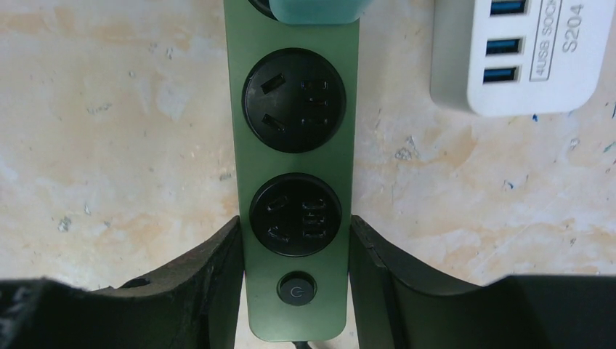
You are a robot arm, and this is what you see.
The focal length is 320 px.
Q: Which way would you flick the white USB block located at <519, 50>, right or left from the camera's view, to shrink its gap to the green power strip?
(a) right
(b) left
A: b
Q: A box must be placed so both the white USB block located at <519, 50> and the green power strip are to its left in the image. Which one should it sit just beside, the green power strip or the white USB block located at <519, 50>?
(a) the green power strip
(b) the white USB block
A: b
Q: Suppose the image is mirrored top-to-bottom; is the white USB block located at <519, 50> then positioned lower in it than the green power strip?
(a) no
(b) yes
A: b
